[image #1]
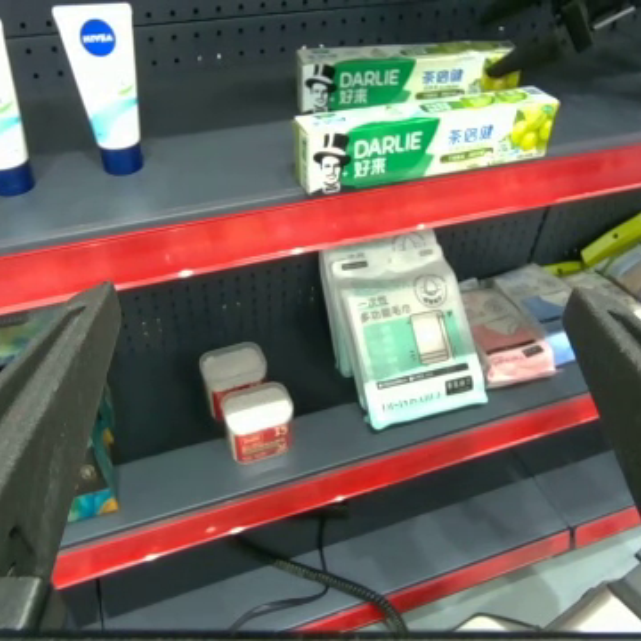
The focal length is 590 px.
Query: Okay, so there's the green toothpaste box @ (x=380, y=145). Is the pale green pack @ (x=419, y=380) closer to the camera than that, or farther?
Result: Farther
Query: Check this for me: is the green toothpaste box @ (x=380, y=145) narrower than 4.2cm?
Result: No
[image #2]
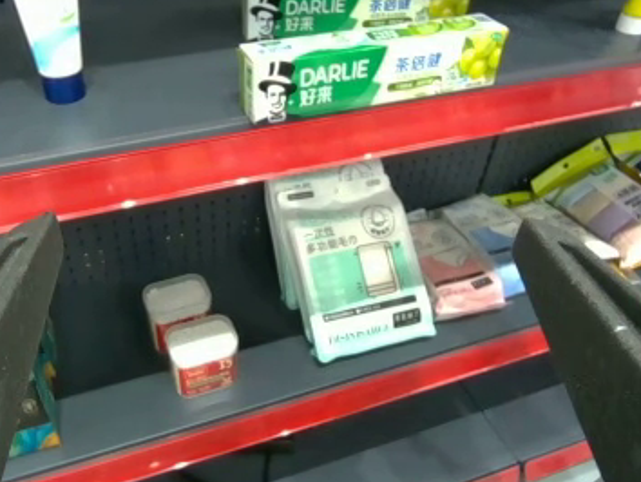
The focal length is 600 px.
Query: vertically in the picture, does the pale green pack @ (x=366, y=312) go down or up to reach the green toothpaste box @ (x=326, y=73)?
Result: Up
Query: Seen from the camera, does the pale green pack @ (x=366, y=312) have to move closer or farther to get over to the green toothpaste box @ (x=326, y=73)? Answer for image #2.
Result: Closer
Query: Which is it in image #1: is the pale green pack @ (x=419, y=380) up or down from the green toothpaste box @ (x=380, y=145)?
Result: Down
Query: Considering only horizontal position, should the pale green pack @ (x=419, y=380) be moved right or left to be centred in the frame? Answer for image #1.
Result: Left
